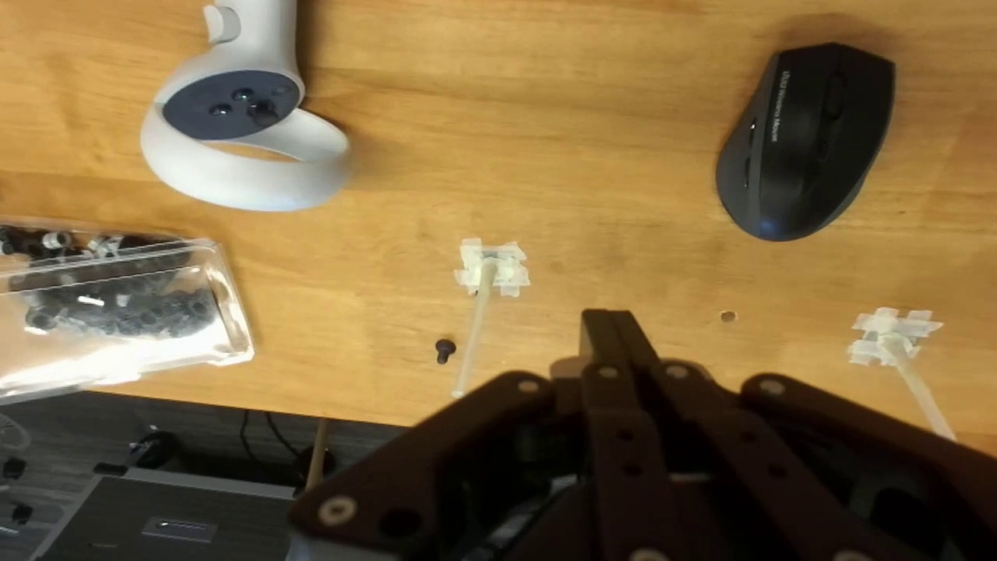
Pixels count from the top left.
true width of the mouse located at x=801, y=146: 6.1 centimeters
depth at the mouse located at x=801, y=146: 25.9 centimeters
